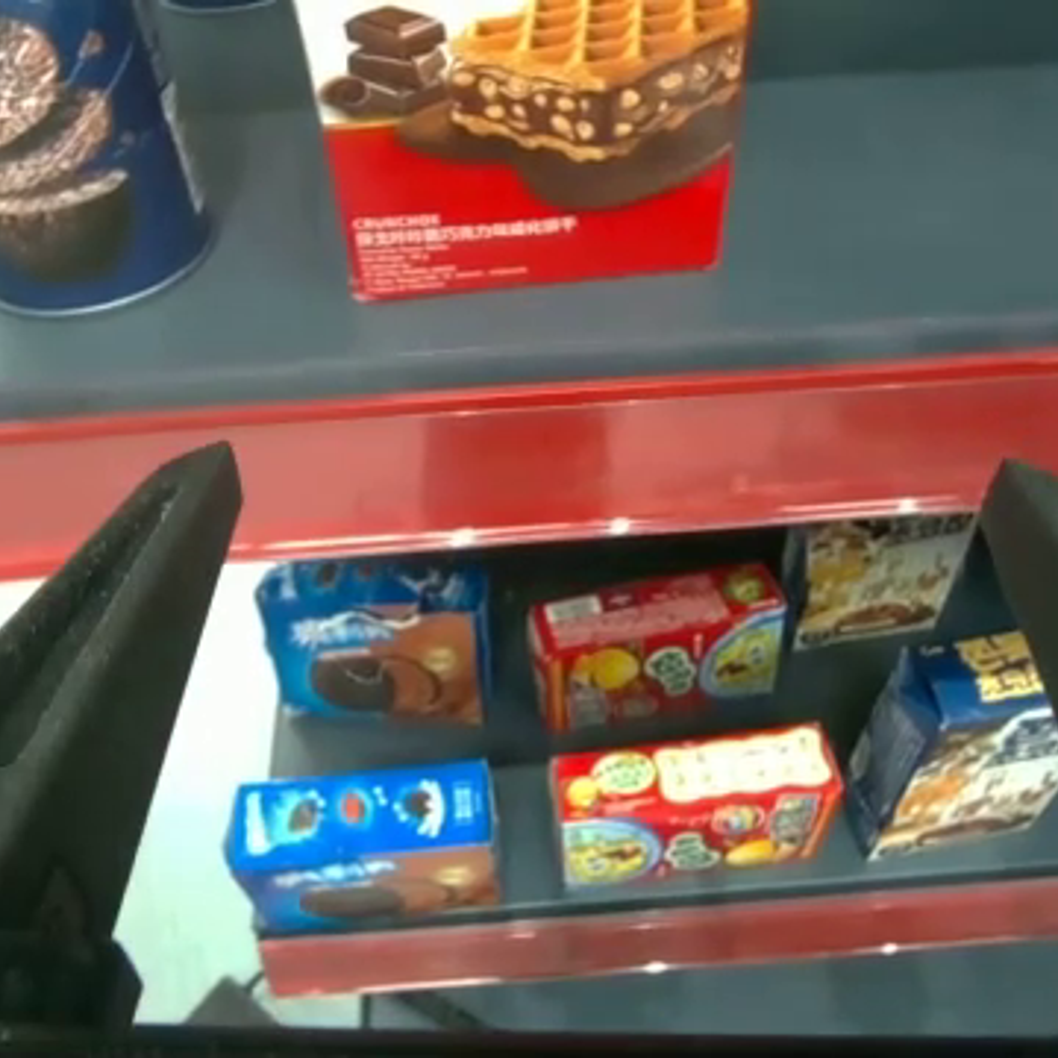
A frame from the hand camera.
How long does the red wafer box seen at column 721, row 803 measure from end to end?
A. 21.9 cm B. 15.2 cm C. 31.6 cm
B.
Identify the one closer to the camera: the red wafer box seen at column 721, row 803 or the blue chip can seen at column 22, row 92.
A. the blue chip can B. the red wafer box
A.
Longest side of the blue box seen at column 362, row 850 — how long?
A. 13.5 cm B. 6.7 cm
A.
